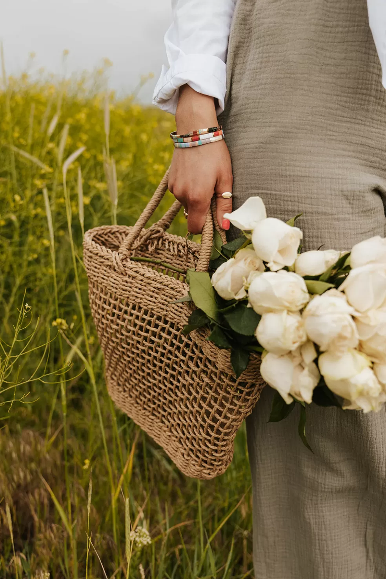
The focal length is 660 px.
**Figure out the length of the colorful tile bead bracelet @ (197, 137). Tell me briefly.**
I'd say 2.6 inches.

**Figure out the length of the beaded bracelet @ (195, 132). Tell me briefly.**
I'd say 2.6 inches.

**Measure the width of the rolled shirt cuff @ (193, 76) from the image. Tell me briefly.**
3.8 inches

